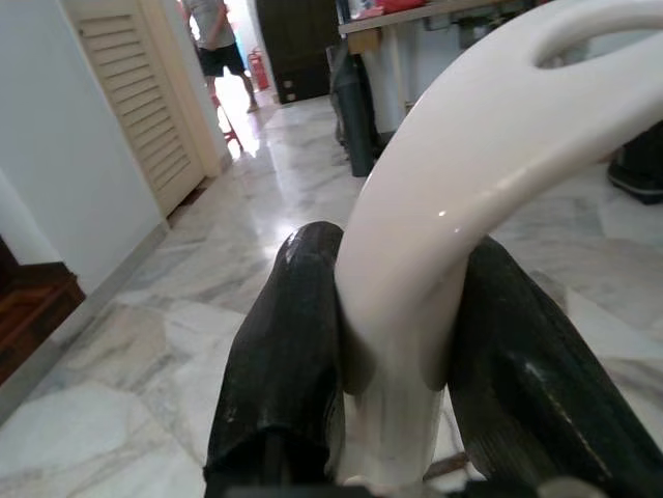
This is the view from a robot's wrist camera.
Which of the two, the surface at 435,301 or the surface at 121,457, is further from the camera?
A: the surface at 435,301
B: the surface at 121,457
Answer:
B
From where the camera stands, is the surface at 359,346 or the surface at 163,458 closer?
A: the surface at 359,346
B: the surface at 163,458
Answer:
A
Can you tell how much farther the camera is from the surface at 148,415 than from the surface at 408,473?
A: 602 millimeters
B: 1704 millimeters
C: 1013 millimeters
Answer:
C
Between the surface at 359,346 and the surface at 162,455, how far is it?
A: 1136 millimeters
B: 265 millimeters
C: 548 millimeters
Answer:
A
Is the surface at 162,455 less than 2400 millimeters away from where the picture was taken?
A: Yes
B: No
Answer:
A
What's the distance between the surface at 148,415 and the surface at 435,301?
A: 610 millimeters
B: 5244 millimeters
C: 2560 millimeters
D: 1250 millimeters
Answer:
D
